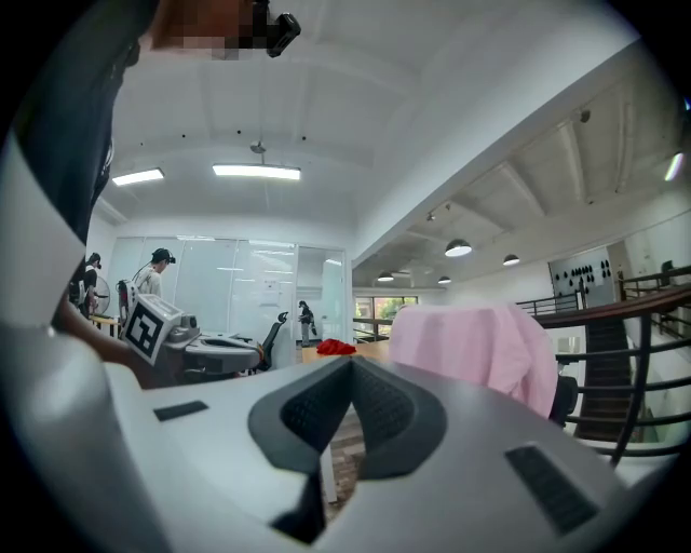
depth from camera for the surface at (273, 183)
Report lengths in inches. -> 122.7 inches.
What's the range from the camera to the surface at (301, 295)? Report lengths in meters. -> 3.490 meters.
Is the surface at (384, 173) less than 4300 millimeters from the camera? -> Yes.
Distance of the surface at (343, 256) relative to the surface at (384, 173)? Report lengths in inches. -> 70.5 inches.
